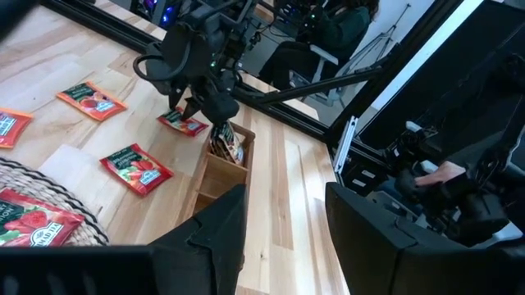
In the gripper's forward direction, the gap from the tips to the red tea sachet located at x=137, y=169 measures twenty-four centimetres.
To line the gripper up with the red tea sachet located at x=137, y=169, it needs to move nineteen centimetres left.
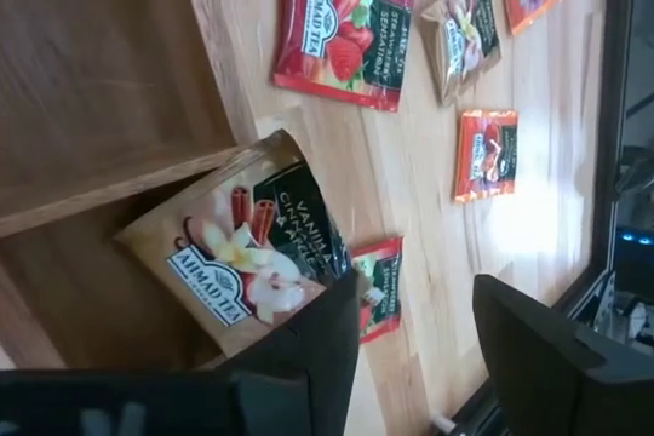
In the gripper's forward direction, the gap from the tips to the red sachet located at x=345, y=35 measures eleven centimetres.
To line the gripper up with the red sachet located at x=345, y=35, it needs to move three centimetres left.
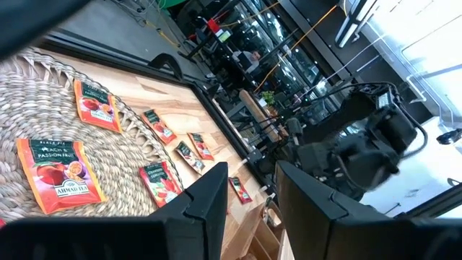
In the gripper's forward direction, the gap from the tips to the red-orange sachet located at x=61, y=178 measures ten centimetres.
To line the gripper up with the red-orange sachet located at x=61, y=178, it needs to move seventeen centimetres left.
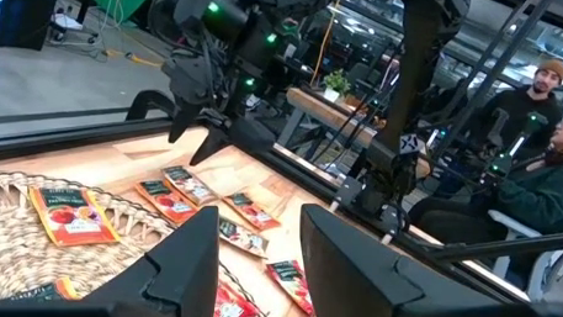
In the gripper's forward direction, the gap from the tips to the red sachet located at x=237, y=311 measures nineteen centimetres.
